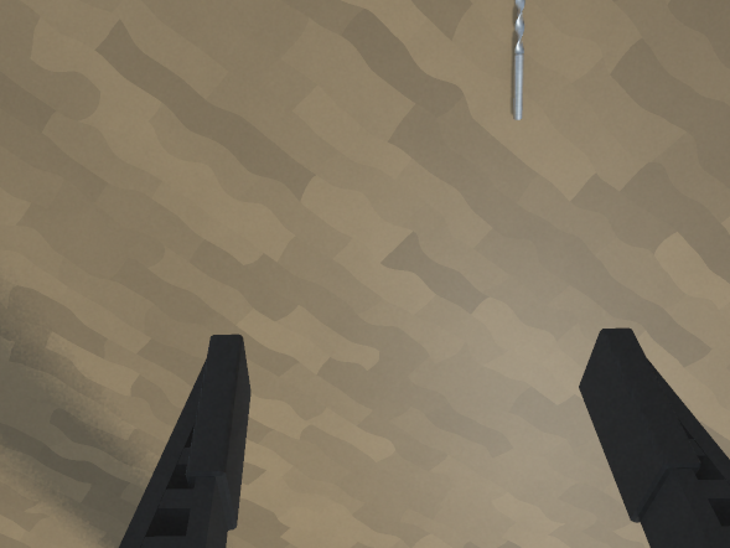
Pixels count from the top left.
So is the drill bit @ (519, 45) left of the fingers, or right of them? Use a full sentence.
Relative to the gripper, the drill bit @ (519, 45) is on the right.

Would you say the point at (545, 518) is left or right of the gripper? Use a full sentence.
Measured against the claw, the point at (545, 518) lies right.

How far away from the viewer does the drill bit @ (519, 45) sit? Use a full sentence.
Measured from the camera, the drill bit @ (519, 45) is 19.7 centimetres away.

Find which of the point at (8, 537) and the point at (74, 151) is closer to the robot's fingertips. Use a full sentence.
Among the point at (8, 537) and the point at (74, 151), the end effector's fingertips are closer to the point at (74, 151).

